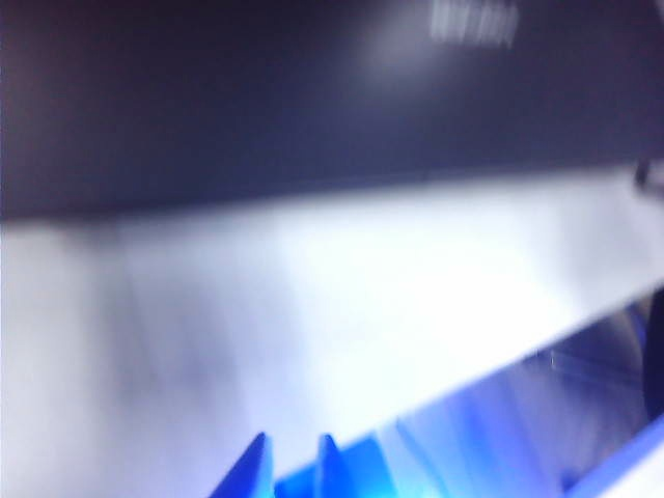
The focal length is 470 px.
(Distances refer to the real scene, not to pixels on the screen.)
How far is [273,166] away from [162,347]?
9.1 centimetres

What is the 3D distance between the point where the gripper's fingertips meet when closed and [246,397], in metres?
0.11

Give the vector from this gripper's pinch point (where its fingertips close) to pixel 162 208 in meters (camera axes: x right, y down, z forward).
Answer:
(-0.040, -0.050, 0.037)

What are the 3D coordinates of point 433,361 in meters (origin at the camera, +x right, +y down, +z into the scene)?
(0.048, 0.058, 0.245)

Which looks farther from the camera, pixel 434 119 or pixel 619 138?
pixel 619 138

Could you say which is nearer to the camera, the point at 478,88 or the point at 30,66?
the point at 30,66

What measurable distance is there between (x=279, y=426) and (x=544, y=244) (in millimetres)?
203

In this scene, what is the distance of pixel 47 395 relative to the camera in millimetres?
166

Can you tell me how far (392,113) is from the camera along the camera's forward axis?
17.4 centimetres

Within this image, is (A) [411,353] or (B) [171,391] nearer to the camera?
(B) [171,391]

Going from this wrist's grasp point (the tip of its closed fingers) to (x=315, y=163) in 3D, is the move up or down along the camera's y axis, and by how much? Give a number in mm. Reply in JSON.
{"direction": "up", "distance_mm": 66}

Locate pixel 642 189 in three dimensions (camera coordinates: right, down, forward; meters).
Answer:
(0.232, -0.047, 0.364)

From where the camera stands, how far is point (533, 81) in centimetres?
21.7

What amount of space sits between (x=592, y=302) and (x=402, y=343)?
6.13 inches

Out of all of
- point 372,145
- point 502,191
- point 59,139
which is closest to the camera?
point 59,139

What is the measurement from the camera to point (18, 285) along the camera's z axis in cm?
16.8

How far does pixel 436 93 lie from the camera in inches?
7.36

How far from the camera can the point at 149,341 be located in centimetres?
18.6

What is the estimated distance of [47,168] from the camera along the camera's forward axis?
118mm

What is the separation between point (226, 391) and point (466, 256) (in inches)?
5.99

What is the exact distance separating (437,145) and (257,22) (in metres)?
0.08

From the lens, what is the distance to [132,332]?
0.18 meters

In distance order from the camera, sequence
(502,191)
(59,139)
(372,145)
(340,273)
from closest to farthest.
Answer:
(59,139) < (372,145) < (340,273) < (502,191)

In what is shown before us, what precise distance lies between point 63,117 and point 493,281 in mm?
229

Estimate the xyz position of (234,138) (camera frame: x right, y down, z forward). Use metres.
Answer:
(-0.032, -0.034, 0.144)

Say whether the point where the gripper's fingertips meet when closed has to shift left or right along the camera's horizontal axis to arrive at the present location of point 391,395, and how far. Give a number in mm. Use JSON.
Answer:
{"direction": "right", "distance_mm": 34}

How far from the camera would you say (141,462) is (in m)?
0.17
